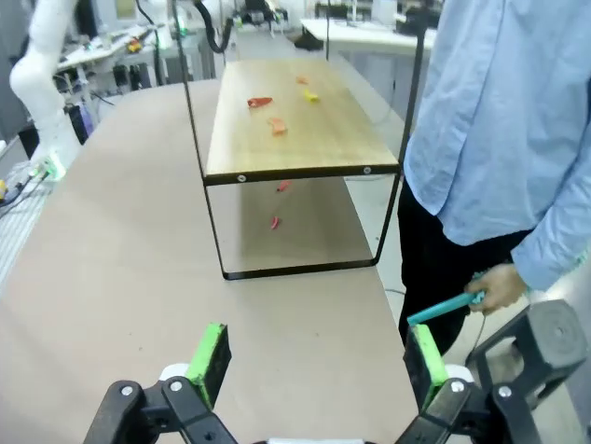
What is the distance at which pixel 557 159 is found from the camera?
346mm

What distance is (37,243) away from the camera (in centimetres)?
55.3

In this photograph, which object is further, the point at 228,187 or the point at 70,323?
the point at 228,187

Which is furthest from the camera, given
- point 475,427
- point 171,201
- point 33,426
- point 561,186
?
point 171,201

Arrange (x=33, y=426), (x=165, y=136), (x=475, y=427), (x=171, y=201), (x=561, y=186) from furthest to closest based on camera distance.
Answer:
1. (x=165, y=136)
2. (x=171, y=201)
3. (x=561, y=186)
4. (x=33, y=426)
5. (x=475, y=427)

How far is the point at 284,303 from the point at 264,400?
0.12m

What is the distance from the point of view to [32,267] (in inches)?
19.86

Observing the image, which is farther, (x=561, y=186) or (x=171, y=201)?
(x=171, y=201)

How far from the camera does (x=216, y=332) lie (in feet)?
0.41

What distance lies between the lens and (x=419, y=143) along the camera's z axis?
0.55m

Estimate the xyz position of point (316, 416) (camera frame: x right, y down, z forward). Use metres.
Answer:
(0.021, 0.190, 0.295)

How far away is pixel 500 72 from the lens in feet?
1.17

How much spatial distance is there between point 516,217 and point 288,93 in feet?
1.26

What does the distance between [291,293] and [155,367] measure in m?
0.19

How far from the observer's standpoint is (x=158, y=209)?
1.880ft

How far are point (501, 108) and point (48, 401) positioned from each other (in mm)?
706

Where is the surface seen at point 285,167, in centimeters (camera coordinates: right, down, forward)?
(-0.9, -5.3, 32.4)

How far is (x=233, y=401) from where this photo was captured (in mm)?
315

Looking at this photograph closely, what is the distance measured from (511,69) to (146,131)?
0.85 m

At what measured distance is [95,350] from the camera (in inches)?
14.62

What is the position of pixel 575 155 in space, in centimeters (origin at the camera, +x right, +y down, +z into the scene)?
(36.1, -8.8, 32.5)

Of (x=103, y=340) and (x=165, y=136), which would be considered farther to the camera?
(x=165, y=136)

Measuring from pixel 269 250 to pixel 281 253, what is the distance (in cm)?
1.9
